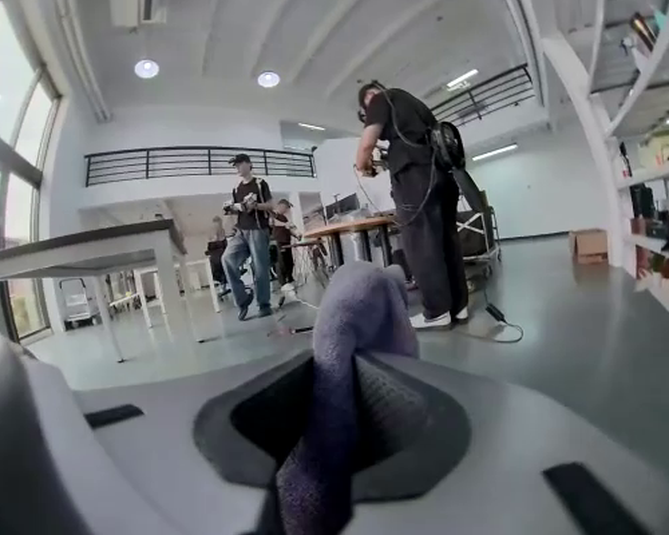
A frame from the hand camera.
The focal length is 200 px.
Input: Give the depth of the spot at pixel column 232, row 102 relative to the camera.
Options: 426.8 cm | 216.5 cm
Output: 426.8 cm
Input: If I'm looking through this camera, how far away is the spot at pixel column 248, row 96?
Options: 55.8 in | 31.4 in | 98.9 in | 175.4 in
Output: 175.4 in
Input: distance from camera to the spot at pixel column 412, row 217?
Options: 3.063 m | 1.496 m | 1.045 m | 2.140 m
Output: 1.045 m
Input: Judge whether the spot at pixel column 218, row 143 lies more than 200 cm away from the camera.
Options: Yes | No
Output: Yes
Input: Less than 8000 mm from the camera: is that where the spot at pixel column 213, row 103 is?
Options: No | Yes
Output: Yes
